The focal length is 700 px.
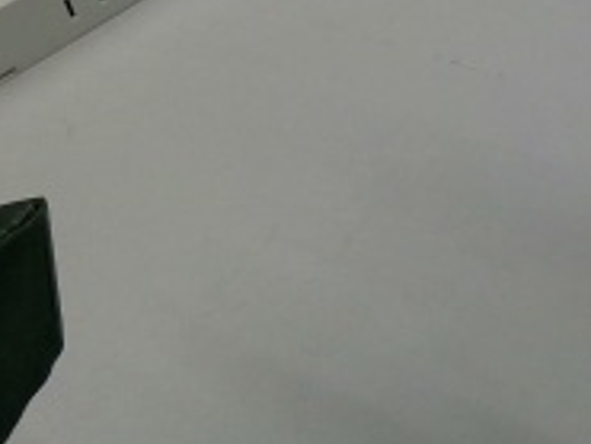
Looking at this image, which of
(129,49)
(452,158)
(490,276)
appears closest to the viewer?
(490,276)

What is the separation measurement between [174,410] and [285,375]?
2.4 cm

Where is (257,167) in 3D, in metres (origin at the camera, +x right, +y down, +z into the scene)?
(-0.010, -0.015, 0.188)

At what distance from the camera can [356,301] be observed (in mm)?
156

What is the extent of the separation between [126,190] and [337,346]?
0.247 feet

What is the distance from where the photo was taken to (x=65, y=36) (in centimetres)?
23.6

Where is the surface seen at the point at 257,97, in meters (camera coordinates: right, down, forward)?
(-0.011, -0.038, 0.207)

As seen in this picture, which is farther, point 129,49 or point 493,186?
point 129,49

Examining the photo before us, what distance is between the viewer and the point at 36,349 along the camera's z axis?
8.5 centimetres

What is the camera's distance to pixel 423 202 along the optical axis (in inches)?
6.77

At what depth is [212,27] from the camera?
23.5cm

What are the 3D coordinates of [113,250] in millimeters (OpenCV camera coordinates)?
(-45, 7, 175)

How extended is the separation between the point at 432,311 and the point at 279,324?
0.110ft

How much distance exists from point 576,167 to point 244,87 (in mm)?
98

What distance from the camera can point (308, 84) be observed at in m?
0.21

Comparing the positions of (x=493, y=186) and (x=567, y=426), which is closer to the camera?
(x=567, y=426)

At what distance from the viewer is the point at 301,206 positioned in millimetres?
176

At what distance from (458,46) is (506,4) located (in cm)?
2.8

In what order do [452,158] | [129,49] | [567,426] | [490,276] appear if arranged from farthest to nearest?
1. [129,49]
2. [452,158]
3. [490,276]
4. [567,426]

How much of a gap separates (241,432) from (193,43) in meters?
0.14

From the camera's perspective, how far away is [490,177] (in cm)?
17.5

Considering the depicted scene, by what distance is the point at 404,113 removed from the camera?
0.19 meters

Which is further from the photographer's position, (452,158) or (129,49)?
(129,49)
